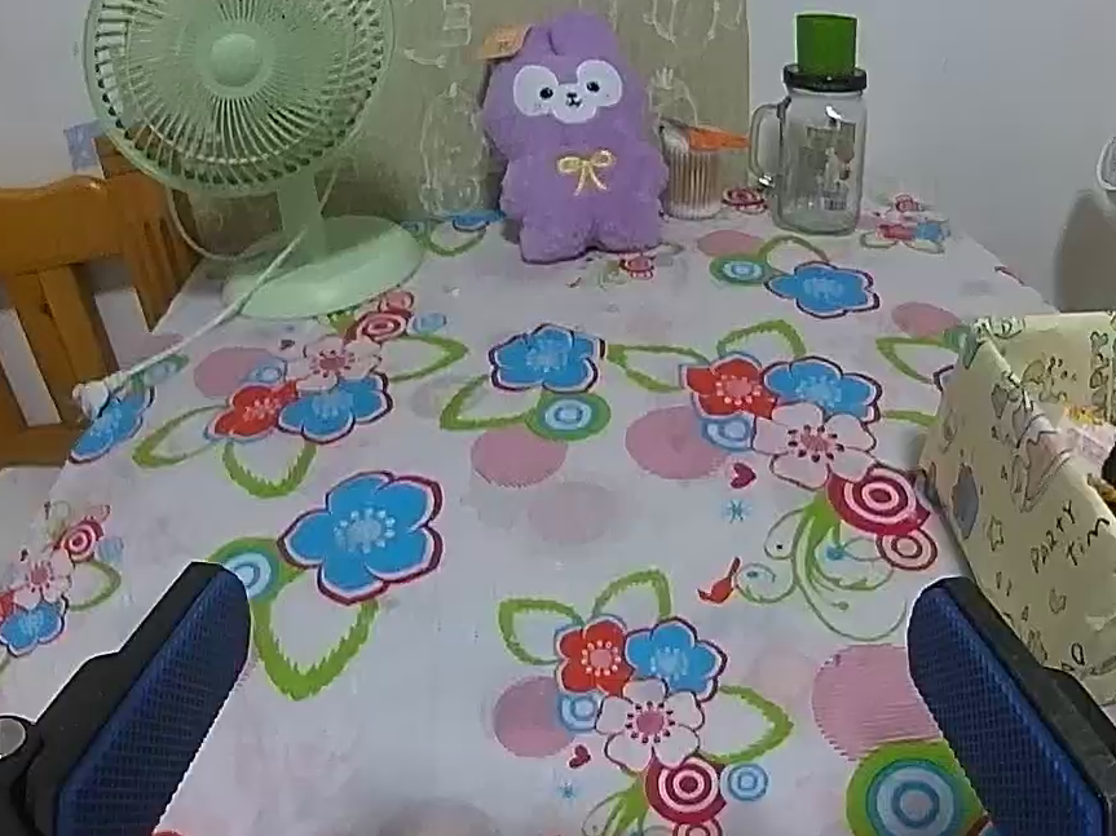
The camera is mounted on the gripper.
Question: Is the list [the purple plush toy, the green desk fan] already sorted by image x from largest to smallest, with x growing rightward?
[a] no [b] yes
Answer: [b]

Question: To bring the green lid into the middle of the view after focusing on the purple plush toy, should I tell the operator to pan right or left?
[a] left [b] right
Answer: [b]

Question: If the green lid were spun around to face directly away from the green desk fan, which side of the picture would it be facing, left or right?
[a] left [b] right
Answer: [b]

